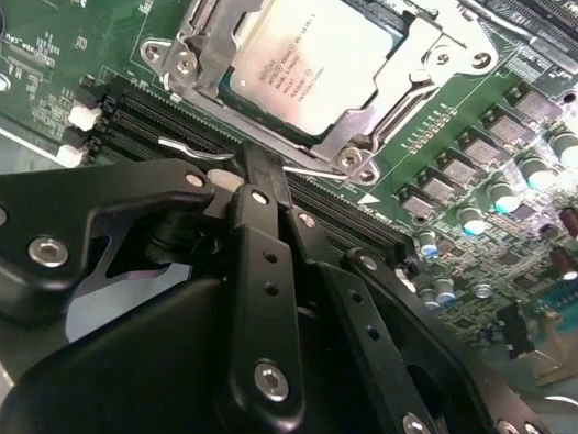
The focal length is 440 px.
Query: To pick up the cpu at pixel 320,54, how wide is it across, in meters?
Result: Roughly 0.045 meters.
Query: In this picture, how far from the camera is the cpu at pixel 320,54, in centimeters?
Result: 14.0 centimeters or so.
